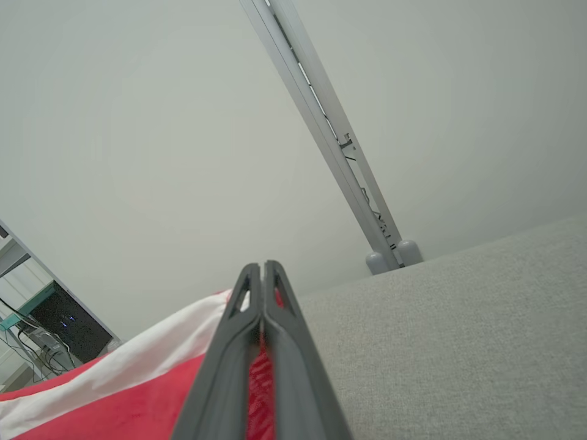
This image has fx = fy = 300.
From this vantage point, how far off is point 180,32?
Approximately 56.0 centimeters
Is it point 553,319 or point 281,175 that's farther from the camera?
Point 281,175
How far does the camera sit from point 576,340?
Approximately 21.9 centimeters
